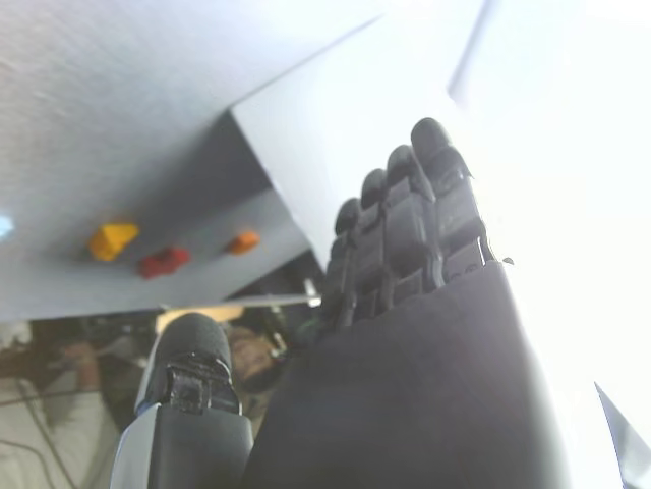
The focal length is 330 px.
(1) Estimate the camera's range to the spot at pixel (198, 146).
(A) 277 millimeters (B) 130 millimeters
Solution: (A) 277 millimeters
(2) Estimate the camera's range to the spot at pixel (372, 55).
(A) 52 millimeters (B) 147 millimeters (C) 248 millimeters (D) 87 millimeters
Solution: (C) 248 millimeters
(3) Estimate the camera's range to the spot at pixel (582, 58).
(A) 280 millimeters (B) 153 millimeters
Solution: (A) 280 millimeters
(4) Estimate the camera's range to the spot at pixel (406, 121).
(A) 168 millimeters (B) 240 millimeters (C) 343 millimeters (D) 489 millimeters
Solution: (B) 240 millimeters
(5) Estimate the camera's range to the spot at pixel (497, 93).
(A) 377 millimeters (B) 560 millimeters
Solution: (A) 377 millimeters
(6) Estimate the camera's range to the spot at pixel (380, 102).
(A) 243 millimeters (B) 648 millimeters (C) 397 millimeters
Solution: (A) 243 millimeters
